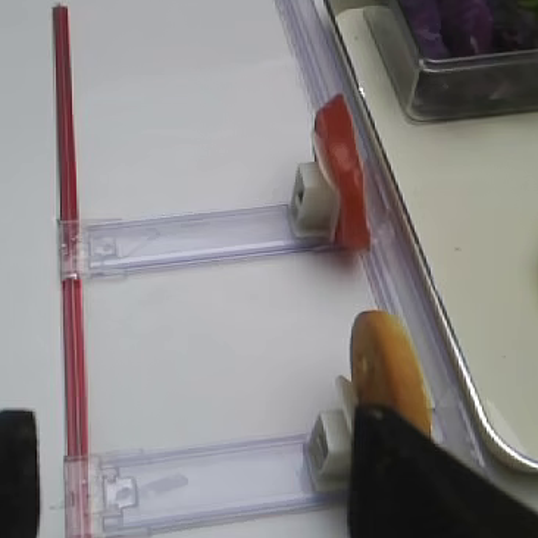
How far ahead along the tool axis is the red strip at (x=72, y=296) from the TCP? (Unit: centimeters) 23.6 cm
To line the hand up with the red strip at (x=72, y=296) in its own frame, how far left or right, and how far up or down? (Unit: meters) 0.058 m left, 0.064 m down
